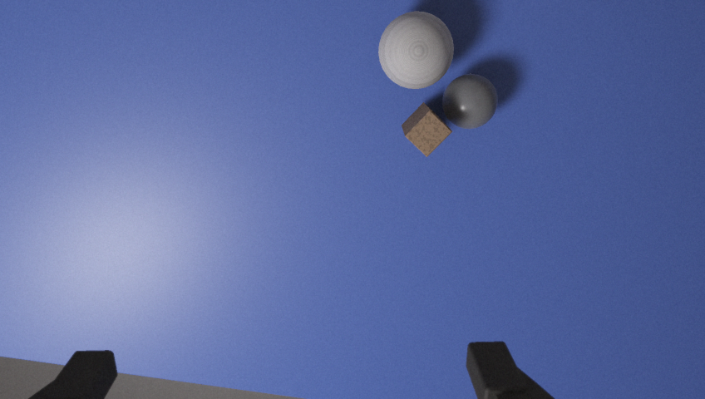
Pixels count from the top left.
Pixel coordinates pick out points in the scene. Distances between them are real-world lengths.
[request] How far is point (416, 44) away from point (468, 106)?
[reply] 6.2 centimetres.
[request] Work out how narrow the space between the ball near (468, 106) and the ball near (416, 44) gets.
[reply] 0.9 centimetres.
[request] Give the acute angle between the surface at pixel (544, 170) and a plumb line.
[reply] 90°.
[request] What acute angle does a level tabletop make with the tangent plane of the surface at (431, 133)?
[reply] 0°.
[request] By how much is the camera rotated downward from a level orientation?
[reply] 74°.
